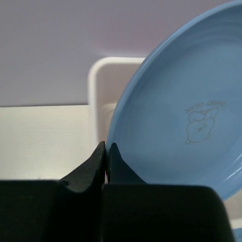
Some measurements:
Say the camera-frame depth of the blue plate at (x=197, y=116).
Roughly 17.5 centimetres.

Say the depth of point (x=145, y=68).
Roughly 12.6 centimetres.

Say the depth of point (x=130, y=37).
Roughly 28.9 centimetres.

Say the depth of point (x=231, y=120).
Roughly 19.2 centimetres.

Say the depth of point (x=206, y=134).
Roughly 18.9 centimetres.

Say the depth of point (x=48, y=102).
Roughly 44.2 centimetres.

